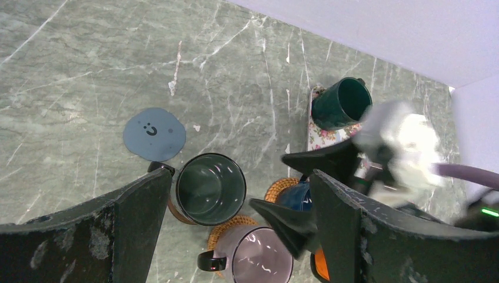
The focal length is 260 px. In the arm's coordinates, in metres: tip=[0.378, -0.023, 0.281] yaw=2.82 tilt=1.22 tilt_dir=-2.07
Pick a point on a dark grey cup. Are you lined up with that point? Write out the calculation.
Dark grey cup: at (210, 188)
Spot straight below the gripper: (169, 200)
Error right in the picture: about 0.060 m
Error up in the picture: about 0.020 m
Picture right, in the arm's axes = (cos(yaw), sin(yaw)) = (cos(2.82), sin(2.82)) = (-0.949, 0.316)
Picture up, in the arm's axes = (-sin(yaw), cos(yaw)) = (-0.316, -0.949)
Move = error right * picture right + error up * picture up = 0.060 * (-0.949, 0.316) + 0.020 * (-0.316, -0.949) = (-0.063, 0.000) m
Goal = tip + move = (0.378, -0.023) + (-0.063, 0.000) = (0.315, -0.023) m
Distance to move = sqrt((-0.063)^2 + 0.000^2) = 0.063 m
Lined up (within 0.02 m)? 0.063 >= 0.02, so no
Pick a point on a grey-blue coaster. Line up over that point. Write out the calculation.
Grey-blue coaster: at (154, 134)
Spot straight below the gripper: (169, 200)
Error right in the picture: about -0.033 m
Error up in the picture: about 0.098 m
Picture right, in the arm's axes = (cos(yaw), sin(yaw)) = (cos(2.82), sin(2.82)) = (-0.949, 0.316)
Picture up, in the arm's axes = (-sin(yaw), cos(yaw)) = (-0.316, -0.949)
Move = error right * picture right + error up * picture up = -0.033 * (-0.949, 0.316) + 0.098 * (-0.316, -0.949) = (0.000, -0.103) m
Goal = tip + move = (0.378, -0.023) + (0.000, -0.103) = (0.378, -0.126) m
Distance to move = sqrt(0.000^2 + (-0.103)^2) = 0.103 m
Already lined up (within 0.02 m)? 0.103 >= 0.02, so no
